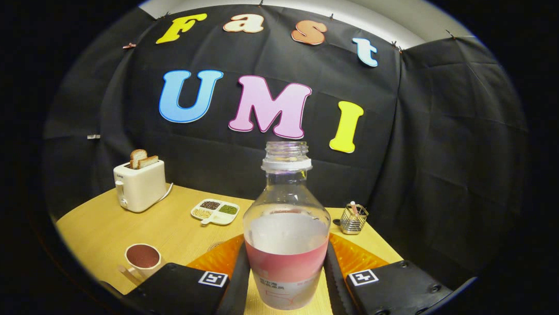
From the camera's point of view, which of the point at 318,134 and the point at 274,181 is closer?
the point at 274,181

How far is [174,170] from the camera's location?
71.6 centimetres

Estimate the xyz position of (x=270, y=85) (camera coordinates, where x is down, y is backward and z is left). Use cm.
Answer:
(-37.8, -71.3, 4.4)

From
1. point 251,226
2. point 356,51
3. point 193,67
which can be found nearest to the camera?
point 251,226

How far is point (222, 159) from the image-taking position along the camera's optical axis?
735mm

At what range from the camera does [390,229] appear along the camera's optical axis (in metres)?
0.727

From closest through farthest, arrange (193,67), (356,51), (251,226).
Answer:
1. (251,226)
2. (193,67)
3. (356,51)

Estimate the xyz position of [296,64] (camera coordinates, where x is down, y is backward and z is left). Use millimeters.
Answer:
(-529, -712, -75)

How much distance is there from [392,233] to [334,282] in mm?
972

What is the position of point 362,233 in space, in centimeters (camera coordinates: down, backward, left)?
(32.1, -51.2, -30.4)

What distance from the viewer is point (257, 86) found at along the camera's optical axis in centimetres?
70.4

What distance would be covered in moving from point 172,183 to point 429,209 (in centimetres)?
126.8

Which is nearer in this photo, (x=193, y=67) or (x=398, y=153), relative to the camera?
(x=193, y=67)

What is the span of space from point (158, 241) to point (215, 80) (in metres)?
0.762

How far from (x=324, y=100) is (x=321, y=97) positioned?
0.068ft

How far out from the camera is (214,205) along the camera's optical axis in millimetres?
551

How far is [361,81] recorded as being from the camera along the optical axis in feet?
2.502

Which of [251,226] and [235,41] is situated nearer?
[251,226]

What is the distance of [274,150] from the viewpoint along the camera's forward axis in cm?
10.2

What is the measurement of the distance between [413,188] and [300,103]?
2.540ft

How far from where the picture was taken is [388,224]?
2.456 ft

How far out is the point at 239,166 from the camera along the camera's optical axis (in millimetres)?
748

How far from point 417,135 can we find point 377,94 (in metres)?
0.347
